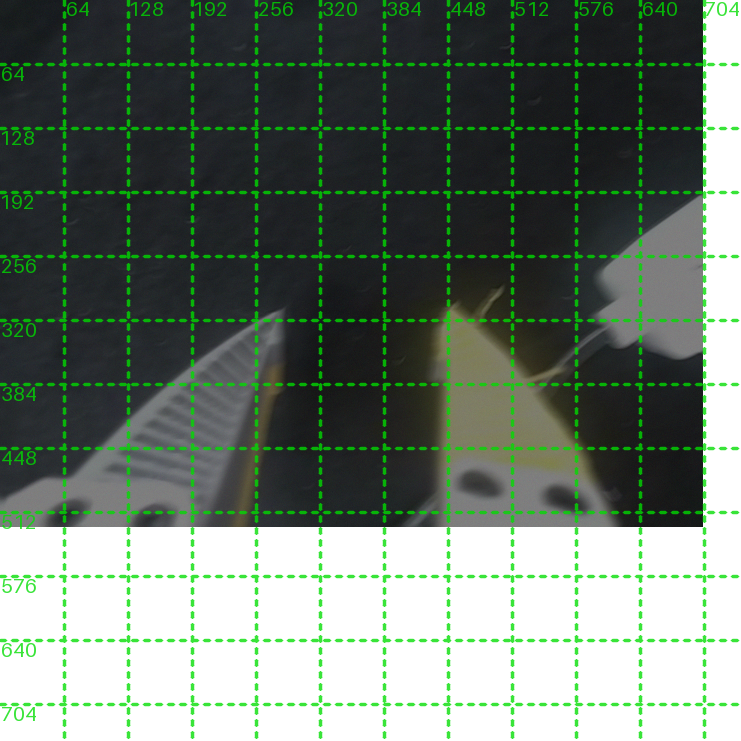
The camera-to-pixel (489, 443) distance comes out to 0.084 meters.
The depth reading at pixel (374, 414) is 0.141 meters.
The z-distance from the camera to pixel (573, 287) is 0.145 meters.
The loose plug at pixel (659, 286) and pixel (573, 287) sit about 0.022 meters from each other.
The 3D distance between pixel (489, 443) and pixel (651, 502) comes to 0.099 meters.
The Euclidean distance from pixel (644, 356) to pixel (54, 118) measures 0.180 meters.
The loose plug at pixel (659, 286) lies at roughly 0.128 meters from the camera.
